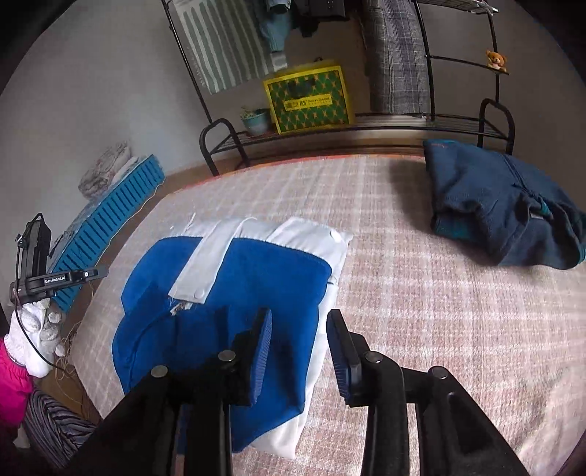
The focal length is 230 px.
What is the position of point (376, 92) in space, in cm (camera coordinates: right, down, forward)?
(26.7, -53.4, 56.7)

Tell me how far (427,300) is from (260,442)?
0.689ft

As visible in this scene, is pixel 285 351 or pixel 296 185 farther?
pixel 296 185

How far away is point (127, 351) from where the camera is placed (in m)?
0.196

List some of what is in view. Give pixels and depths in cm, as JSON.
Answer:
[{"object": "black metal rack", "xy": [366, 125], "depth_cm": 79.5}, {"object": "green-and-yellow patterned box", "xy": [308, 99], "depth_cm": 73.7}]

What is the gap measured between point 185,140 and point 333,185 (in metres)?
1.724

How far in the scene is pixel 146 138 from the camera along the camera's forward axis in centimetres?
156.3

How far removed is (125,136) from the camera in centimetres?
156.3

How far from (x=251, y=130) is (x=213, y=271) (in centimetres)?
94.7

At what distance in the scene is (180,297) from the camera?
232 mm

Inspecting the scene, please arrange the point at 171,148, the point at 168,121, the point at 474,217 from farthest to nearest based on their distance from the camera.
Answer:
the point at 171,148, the point at 168,121, the point at 474,217

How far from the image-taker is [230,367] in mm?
71

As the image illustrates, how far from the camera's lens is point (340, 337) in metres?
0.087

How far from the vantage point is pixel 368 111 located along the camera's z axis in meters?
0.901

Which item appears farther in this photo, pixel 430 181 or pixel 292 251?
pixel 430 181

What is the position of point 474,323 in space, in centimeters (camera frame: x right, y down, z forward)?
(18.0, 6.9, 16.7)

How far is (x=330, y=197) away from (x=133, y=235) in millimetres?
584

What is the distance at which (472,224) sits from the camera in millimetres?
203
